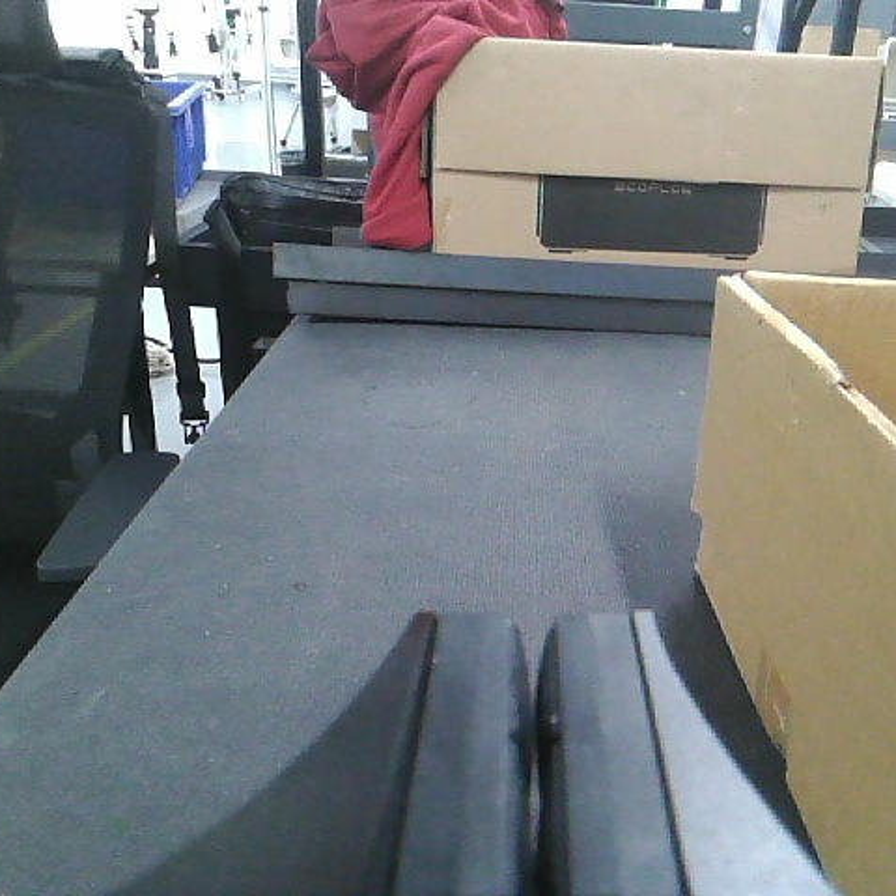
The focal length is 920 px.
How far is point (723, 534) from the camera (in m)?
0.512
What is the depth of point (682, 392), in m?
0.863
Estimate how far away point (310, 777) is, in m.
0.074
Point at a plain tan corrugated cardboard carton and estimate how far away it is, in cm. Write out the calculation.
Position in the image: (674, 122)
Endpoints: (433, 143), (867, 166)
Span in pixels = √((867 − 433)² + (166 − 143)²) = 435 px
Physical span ≈ 44.6 cm
Distance from the camera = focal length × physical span / span in pixels = 920 × 44.6 / 435 = 94.3 cm
